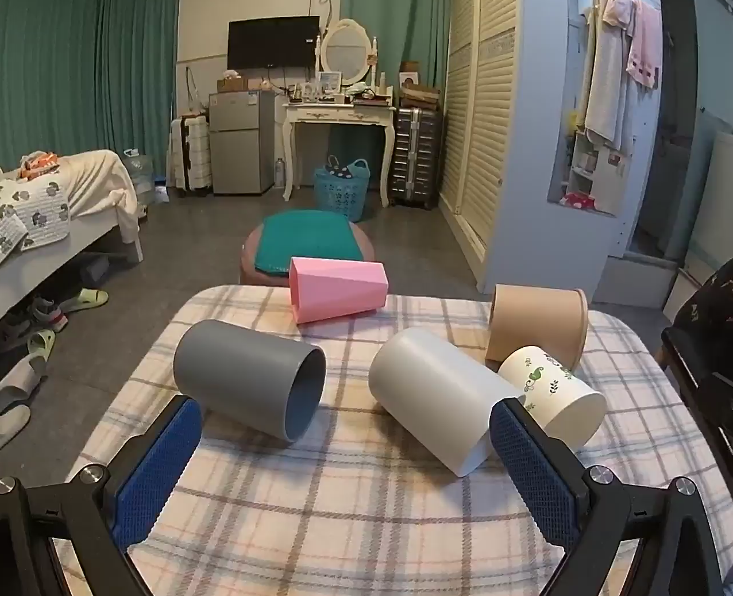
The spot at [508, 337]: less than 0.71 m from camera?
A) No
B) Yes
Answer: B
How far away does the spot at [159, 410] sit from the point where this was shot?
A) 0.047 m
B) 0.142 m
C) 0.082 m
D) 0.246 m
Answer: D
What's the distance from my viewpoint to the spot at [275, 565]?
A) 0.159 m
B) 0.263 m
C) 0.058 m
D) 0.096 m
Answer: A
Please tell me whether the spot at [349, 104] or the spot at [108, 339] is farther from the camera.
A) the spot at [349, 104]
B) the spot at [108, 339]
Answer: A
